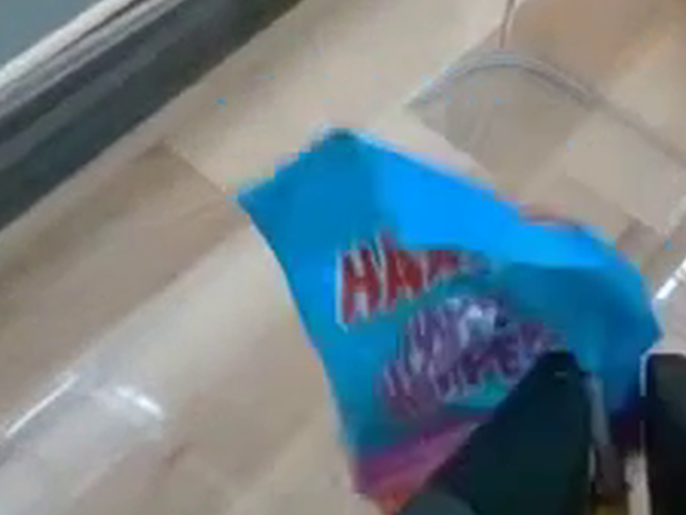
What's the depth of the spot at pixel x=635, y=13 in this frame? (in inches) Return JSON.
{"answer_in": 12.5}
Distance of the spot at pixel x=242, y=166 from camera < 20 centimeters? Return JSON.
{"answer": false}
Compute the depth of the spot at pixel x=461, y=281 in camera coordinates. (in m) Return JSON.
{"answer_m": 0.110}
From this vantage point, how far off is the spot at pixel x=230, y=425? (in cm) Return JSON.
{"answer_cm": 24.7}
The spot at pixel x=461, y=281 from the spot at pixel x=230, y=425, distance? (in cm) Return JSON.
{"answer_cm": 14.7}
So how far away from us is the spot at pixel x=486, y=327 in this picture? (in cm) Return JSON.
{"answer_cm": 10.9}
